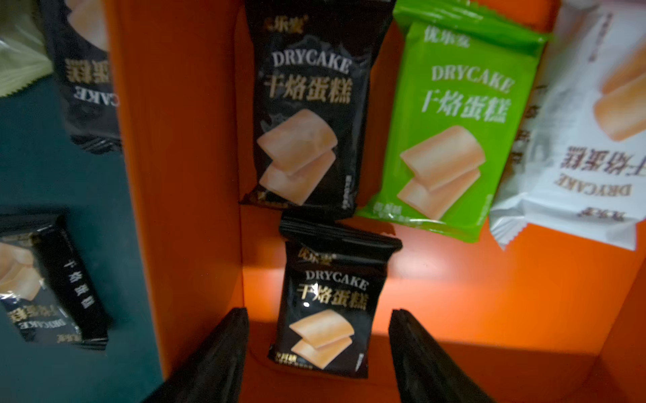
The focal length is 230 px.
Is the white cookie packet seen at (577, 139) less than 20cm from where the fingers end?
yes
